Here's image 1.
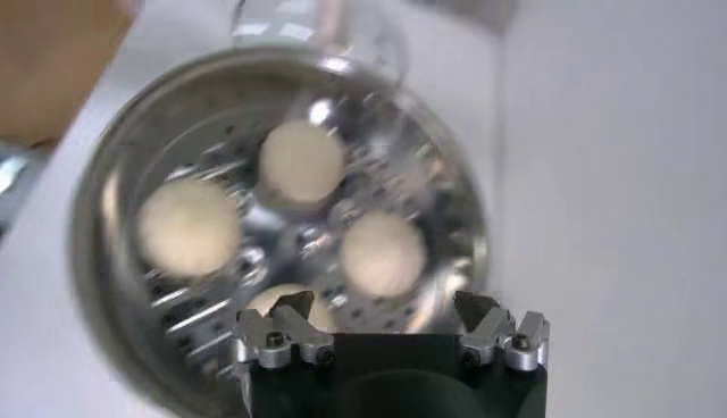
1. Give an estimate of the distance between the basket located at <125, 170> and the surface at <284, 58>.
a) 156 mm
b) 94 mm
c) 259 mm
a)
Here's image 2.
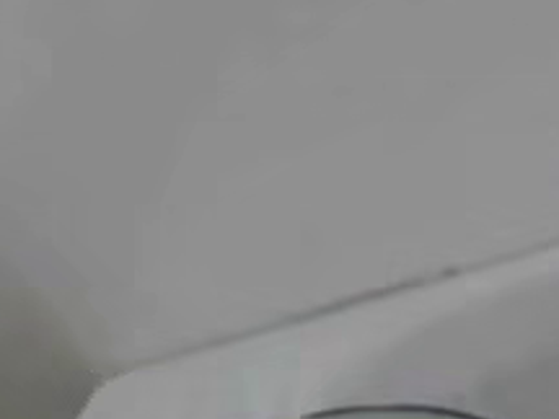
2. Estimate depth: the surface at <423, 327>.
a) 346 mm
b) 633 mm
b)
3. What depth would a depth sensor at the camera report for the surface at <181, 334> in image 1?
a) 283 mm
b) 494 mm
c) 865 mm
a)
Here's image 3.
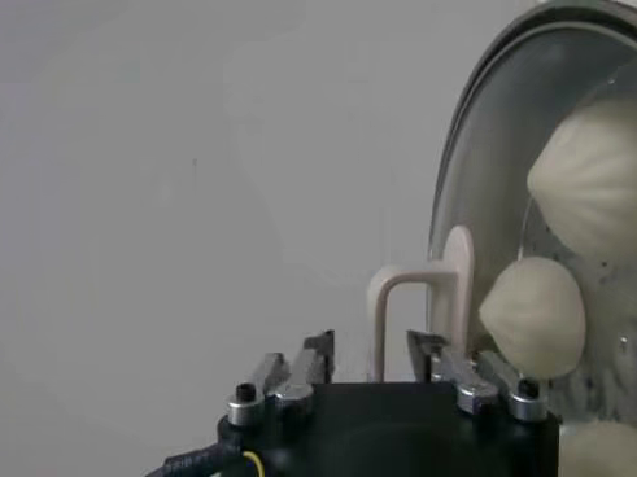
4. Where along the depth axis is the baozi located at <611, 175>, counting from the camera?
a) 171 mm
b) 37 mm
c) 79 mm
a)
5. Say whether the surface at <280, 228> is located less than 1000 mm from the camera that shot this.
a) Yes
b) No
a)
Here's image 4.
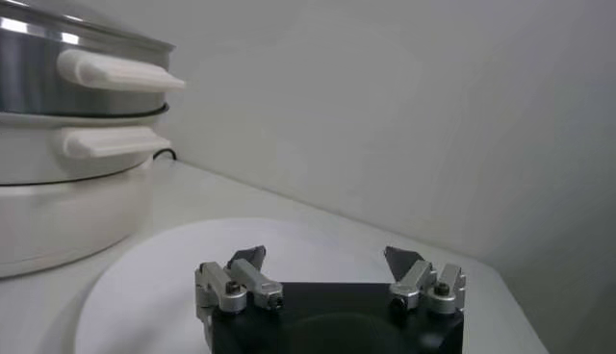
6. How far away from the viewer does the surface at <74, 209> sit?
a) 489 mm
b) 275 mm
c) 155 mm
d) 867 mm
b)
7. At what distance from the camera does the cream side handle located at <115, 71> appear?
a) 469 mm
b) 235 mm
b)
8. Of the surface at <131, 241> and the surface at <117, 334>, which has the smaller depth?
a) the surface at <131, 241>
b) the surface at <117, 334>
b)
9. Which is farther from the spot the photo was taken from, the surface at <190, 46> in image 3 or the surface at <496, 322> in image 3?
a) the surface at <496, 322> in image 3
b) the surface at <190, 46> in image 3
b)
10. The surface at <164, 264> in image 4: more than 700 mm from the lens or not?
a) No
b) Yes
a)
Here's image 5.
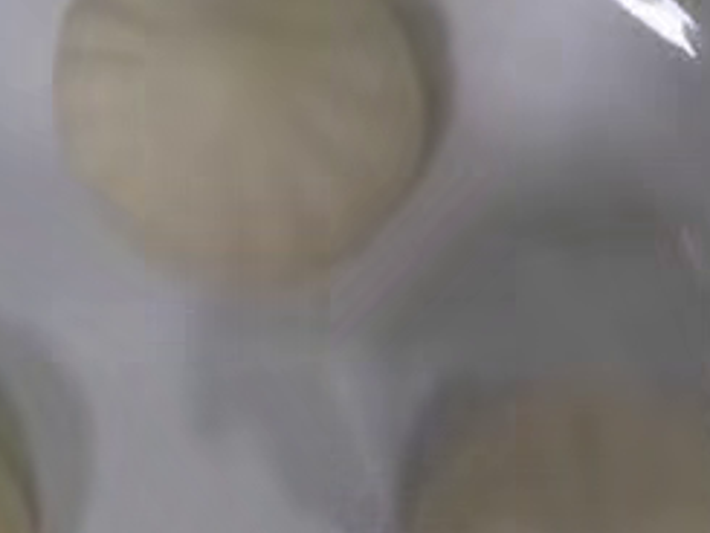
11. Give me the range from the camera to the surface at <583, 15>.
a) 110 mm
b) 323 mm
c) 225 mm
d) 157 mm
c)
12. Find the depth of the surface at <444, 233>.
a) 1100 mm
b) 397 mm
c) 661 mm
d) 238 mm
d)
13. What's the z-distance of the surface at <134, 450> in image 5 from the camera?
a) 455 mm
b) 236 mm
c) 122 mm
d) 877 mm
b)
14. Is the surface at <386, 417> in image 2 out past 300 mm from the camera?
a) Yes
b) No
a)
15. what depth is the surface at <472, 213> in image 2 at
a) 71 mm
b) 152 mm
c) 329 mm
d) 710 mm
d)
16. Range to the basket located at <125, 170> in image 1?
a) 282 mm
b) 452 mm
a)
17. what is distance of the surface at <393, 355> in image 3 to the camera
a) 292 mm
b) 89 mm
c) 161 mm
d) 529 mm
d)
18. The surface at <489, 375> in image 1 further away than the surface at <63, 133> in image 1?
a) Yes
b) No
b)
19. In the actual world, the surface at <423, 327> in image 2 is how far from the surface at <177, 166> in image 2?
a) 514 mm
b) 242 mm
b)
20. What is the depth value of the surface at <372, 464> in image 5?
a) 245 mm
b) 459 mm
a)
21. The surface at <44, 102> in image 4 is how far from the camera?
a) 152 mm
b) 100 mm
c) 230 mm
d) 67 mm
c)
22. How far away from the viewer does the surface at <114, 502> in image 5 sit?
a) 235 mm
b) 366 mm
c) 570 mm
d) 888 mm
a)
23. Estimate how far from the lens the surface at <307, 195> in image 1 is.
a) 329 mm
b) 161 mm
a)
